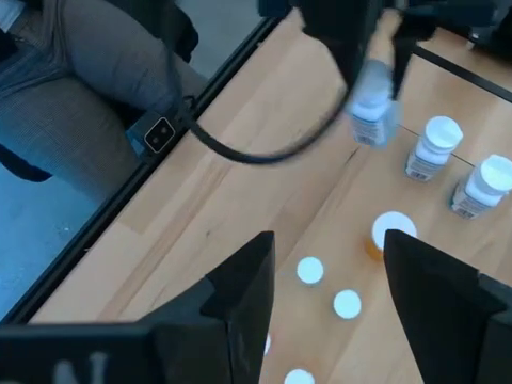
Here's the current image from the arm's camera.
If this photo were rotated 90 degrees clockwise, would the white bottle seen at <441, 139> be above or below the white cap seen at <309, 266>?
below
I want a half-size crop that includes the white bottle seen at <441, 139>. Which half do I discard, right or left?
left
